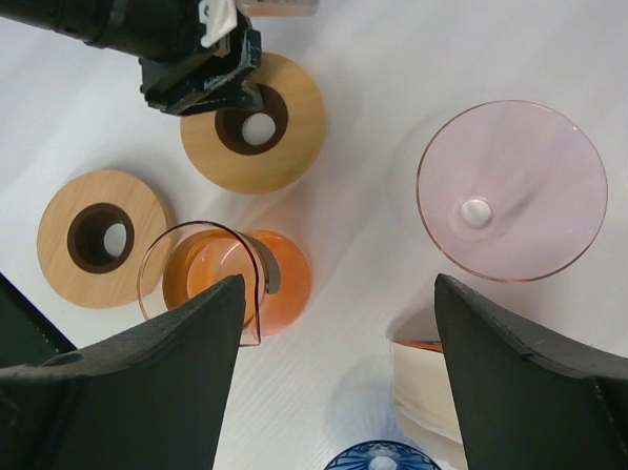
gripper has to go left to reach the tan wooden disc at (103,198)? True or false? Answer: true
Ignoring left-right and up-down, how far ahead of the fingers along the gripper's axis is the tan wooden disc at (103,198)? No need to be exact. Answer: 17cm
